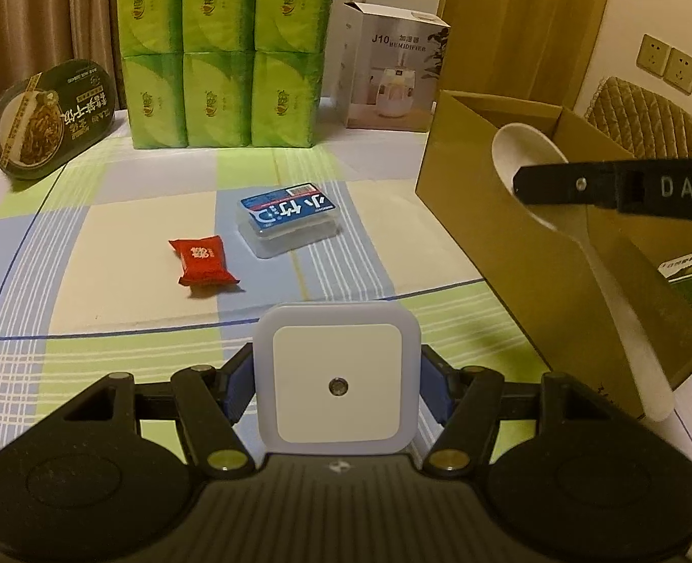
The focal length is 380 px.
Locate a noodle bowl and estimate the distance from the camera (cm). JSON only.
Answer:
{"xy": [52, 117], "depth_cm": 33.6}

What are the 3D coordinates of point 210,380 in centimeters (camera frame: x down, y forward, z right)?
(2.9, 10.1, -3.8)

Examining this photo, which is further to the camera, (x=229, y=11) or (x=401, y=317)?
(x=229, y=11)

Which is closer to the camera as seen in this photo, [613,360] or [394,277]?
[613,360]

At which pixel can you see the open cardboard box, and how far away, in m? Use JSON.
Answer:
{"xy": [539, 250], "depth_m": 0.264}

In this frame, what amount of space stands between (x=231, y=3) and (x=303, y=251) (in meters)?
0.28

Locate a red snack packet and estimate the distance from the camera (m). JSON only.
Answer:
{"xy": [202, 259], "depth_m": 0.280}

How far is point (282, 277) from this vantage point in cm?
30.7

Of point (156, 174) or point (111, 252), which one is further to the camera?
point (156, 174)

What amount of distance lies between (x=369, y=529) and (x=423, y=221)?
0.36m

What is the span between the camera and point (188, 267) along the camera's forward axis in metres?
0.27

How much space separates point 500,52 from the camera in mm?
636

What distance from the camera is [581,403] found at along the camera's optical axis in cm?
7.7

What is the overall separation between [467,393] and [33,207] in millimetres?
460

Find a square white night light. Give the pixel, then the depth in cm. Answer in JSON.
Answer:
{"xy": [337, 378], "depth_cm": 12.1}

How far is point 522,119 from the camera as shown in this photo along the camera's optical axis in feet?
1.26

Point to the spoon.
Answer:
[524, 146]

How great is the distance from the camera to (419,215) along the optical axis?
0.40 m

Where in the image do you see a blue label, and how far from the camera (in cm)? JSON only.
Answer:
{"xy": [288, 218], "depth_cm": 31.2}

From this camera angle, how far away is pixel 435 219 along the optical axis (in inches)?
15.55

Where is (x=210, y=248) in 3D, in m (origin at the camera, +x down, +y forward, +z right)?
(-0.026, 0.294, -0.110)

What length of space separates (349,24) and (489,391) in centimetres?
53.6

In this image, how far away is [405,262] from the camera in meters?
0.34
